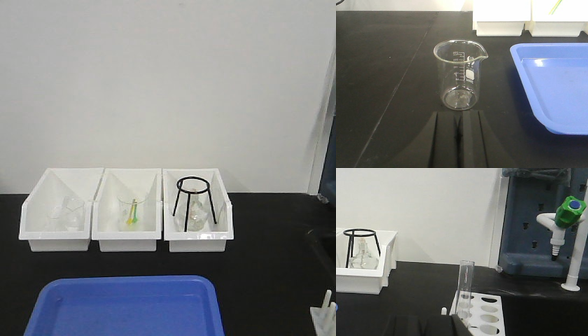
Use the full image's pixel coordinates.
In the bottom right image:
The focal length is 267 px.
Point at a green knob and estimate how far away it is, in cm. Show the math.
Pixel: (570, 209)
Edge pixels: (561, 228), (576, 198)
Apparent size = sqrt((576 - 561)^2 + (228 - 198)^2) = 34 px
Actual size: about 5.8 cm
Depth = focal length * actual size / apparent size = 267 * 5.8 / 34 = 45.5 cm
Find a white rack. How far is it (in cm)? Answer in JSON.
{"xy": [485, 321], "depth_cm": 35.6}
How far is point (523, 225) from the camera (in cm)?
79.0
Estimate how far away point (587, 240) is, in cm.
78.8
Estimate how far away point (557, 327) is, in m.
0.67
